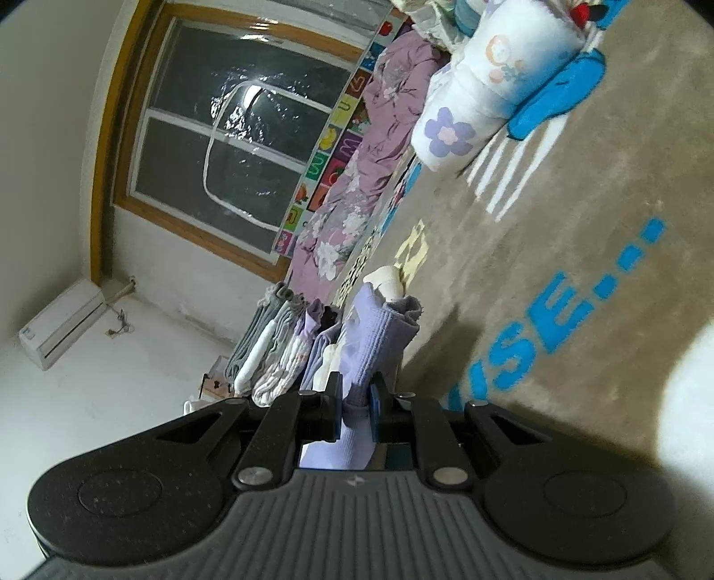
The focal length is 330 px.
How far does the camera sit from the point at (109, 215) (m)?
2.037 m.
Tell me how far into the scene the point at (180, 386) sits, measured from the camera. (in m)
2.013 m.
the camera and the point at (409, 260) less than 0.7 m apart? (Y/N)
Y.
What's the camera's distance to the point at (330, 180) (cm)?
171.6 cm.
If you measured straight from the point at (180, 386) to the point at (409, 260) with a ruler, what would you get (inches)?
84.7 in.
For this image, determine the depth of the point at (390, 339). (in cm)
12.7 cm.
